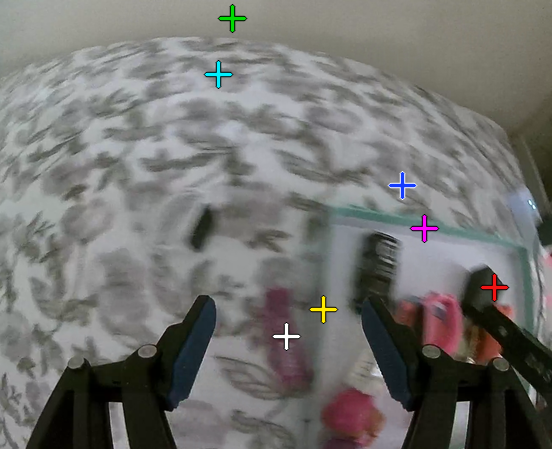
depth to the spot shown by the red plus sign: 195 mm
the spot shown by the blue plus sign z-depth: 262 mm
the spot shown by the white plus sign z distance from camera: 187 mm
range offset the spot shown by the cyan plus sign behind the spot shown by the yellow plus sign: 97 mm
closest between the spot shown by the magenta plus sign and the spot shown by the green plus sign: the spot shown by the magenta plus sign
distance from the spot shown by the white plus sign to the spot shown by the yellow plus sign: 37 mm
